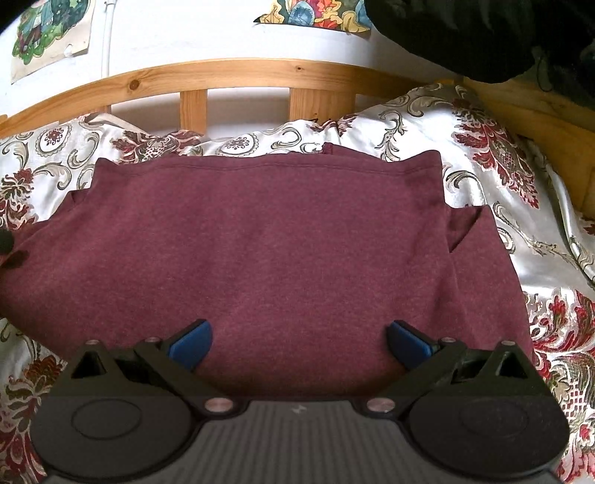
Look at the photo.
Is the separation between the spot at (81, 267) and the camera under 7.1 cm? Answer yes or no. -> No
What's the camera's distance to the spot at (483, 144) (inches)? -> 10.4 in
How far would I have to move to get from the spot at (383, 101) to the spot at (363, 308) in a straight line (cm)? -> 44.0 cm
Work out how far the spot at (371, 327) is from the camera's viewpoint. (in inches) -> 6.1 in
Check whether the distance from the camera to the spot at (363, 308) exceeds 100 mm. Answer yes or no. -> Yes
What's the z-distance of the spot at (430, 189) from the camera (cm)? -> 23.6 cm
